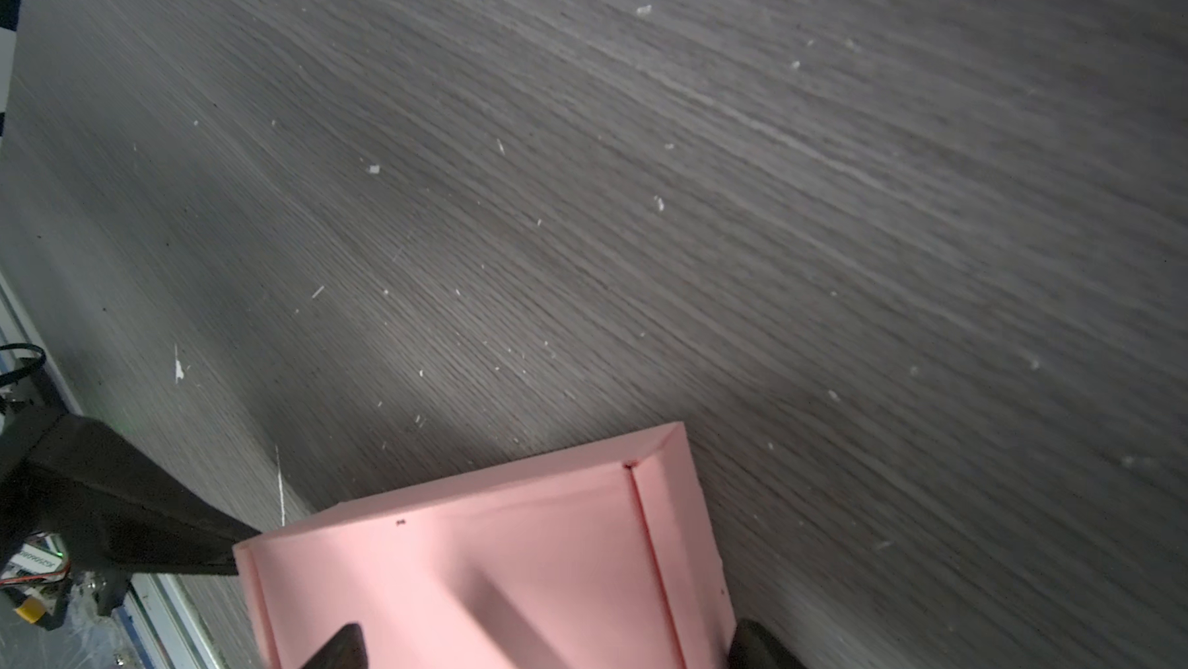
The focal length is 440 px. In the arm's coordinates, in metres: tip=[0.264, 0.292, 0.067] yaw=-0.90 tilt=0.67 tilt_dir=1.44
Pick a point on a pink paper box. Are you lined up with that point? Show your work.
Pink paper box: at (529, 584)
Spot straight below the gripper: (561, 628)
Error right in the image ≈ -0.008 m
Error up in the image ≈ 0.009 m
Image right, in the arm's axes = (cos(yaw), sin(yaw)) = (cos(-0.90), sin(-0.90)) = (0.622, -0.783)
Image up, in the arm's axes = (-sin(yaw), cos(yaw)) = (0.783, 0.622)
Move = error right × image right + error up × image up = -0.008 × (0.622, -0.783) + 0.009 × (0.783, 0.622) = (0.002, 0.012) m
Target = tip + move = (0.264, 0.292) + (0.002, 0.012) = (0.266, 0.304) m
Length of the move = √(0.002² + 0.012²) = 0.012 m
Lined up (within 0.02 m)? 0.012 < 0.02, so yes
